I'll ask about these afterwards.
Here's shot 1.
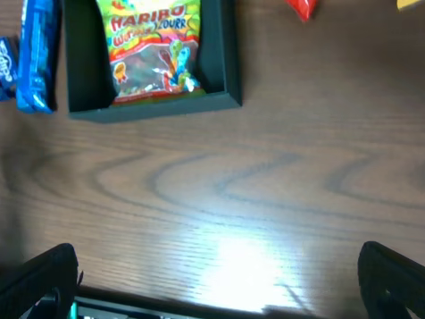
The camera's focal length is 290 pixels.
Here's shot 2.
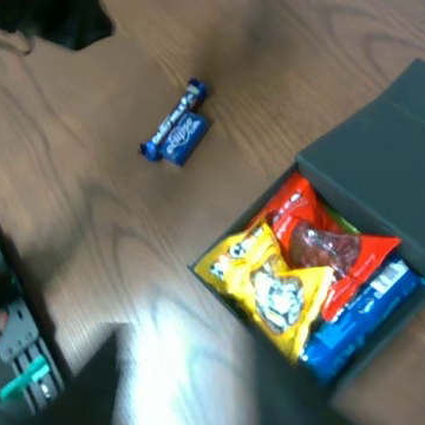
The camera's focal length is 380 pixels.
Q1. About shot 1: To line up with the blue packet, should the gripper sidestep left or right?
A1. Left

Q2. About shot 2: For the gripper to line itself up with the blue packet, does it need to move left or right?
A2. Right

